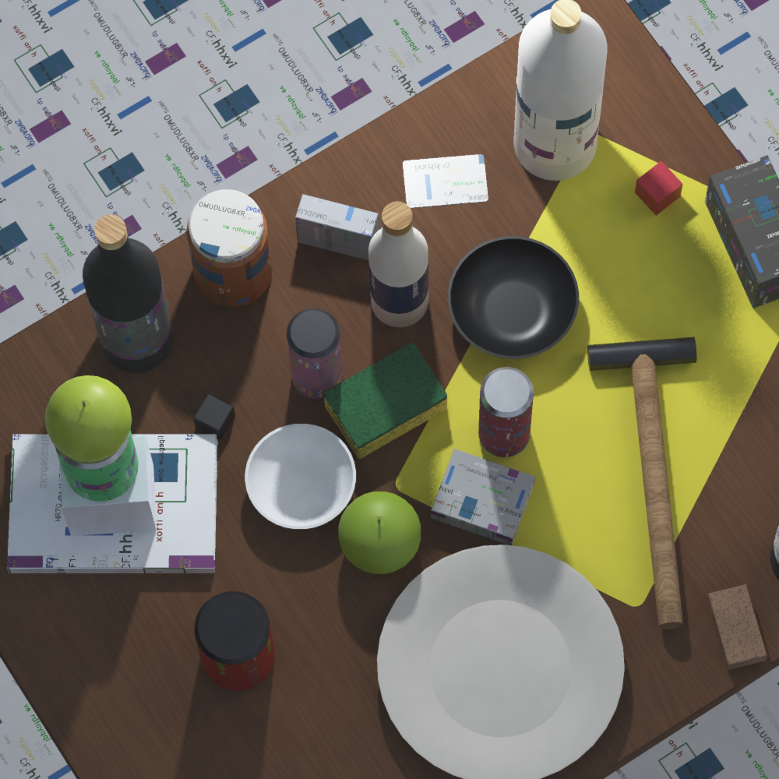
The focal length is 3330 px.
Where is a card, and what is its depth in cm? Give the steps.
Position in the image: (445, 181)
Endpoints: (405, 184), (485, 177)
Span in the image = sqrt((485 - 405)^2 + (184 - 177)^2) = 80 px
Actual span ≈ 8.5 cm
Depth = focal length * actual span / span in the image = 3330 * 8.5 / 80 = 353.8 cm
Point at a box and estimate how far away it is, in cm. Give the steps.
Position in the image: (335, 227)
Endpoints: (295, 216), (372, 236)
Span in the image = sqrt((372 - 295)^2 + (236 - 216)^2) = 80 px
Actual span ≈ 8.2 cm
Depth = focal length * actual span / span in the image = 3330 * 8.2 / 80 = 341.3 cm
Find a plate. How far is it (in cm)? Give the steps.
Position in the image: (500, 664)
Endpoints: (377, 661), (623, 661)
Span in the image = 623 - 377 = 246 px
Actual span ≈ 24.5 cm
Depth = focal length * actual span / span in the image = 3330 * 24.5 / 246 = 331.6 cm
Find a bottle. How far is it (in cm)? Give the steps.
Position in the image: (559, 92)
Endpoints: (516, 86), (602, 93)
Span in the image = sqrt((602 - 516)^2 + (93 - 86)^2) = 86 px
Actual span ≈ 8.7 cm
Depth = focal length * actual span / span in the image = 3330 * 8.7 / 86 = 336.9 cm
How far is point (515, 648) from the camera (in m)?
3.338
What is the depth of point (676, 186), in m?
3.470
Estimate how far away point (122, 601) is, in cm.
336.4
